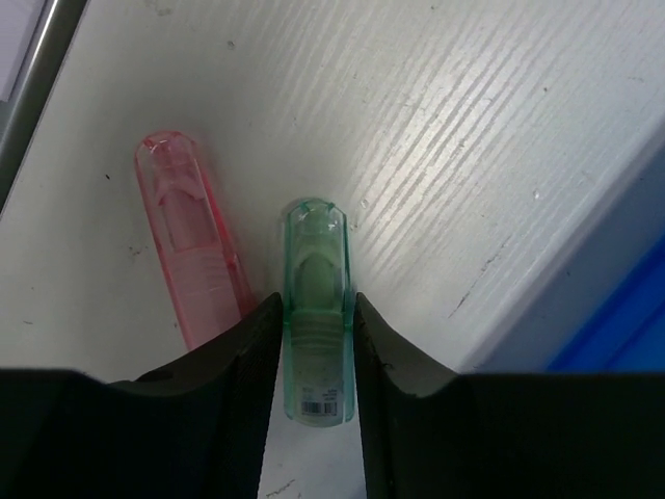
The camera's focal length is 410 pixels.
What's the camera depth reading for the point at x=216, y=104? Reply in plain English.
The estimated depth of the point at x=216, y=104 from the camera is 12.5 cm.
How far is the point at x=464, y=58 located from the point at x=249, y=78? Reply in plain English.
The distance separating the point at x=464, y=58 and the point at x=249, y=78 is roughly 6.6 cm.
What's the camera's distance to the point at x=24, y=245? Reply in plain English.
The distance between the lens and the point at x=24, y=245 is 13.6 cm.
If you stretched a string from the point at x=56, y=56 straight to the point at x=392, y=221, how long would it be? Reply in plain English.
The distance from the point at x=56, y=56 to the point at x=392, y=221 is 11.4 cm.
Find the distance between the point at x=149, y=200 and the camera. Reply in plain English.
The point at x=149, y=200 appears at a camera distance of 12.8 cm.
